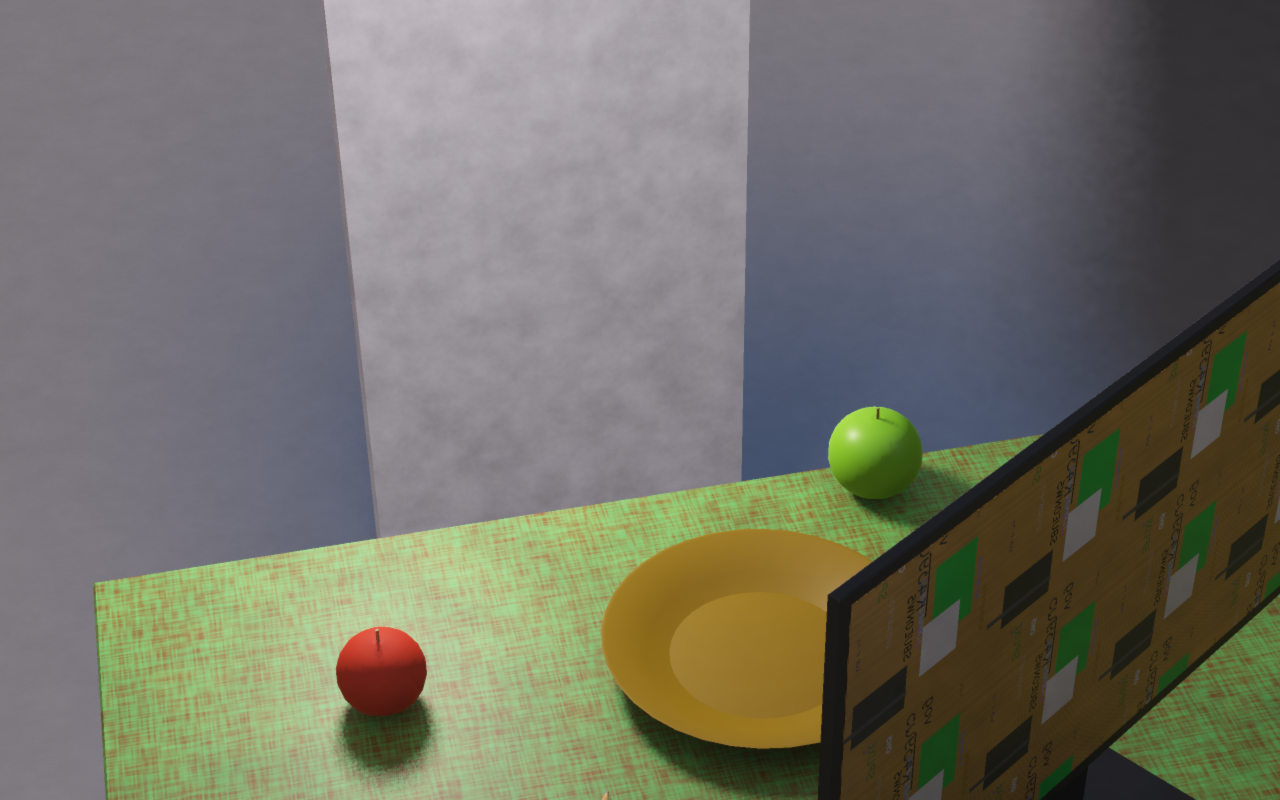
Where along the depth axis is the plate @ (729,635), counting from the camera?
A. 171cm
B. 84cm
A
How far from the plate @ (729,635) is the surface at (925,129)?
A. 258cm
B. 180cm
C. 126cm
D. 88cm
A
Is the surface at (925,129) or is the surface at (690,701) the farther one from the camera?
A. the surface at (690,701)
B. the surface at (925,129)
B
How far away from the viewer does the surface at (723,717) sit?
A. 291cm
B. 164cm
B
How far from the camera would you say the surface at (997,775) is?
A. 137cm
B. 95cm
A
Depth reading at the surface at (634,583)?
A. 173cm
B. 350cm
A
